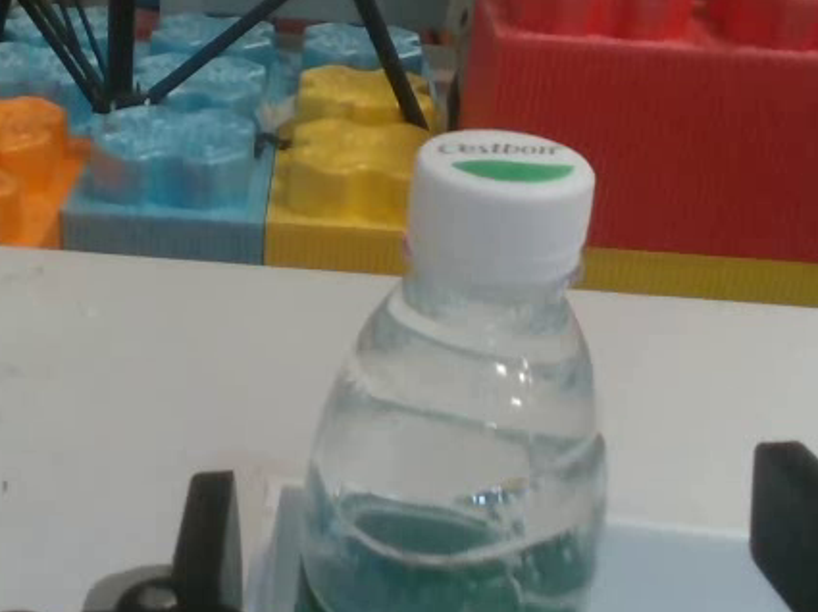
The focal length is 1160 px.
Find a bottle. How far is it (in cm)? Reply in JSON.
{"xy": [453, 522], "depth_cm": 20.9}
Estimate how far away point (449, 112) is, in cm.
100.3
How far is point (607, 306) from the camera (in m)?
0.562
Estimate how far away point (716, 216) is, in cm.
83.8
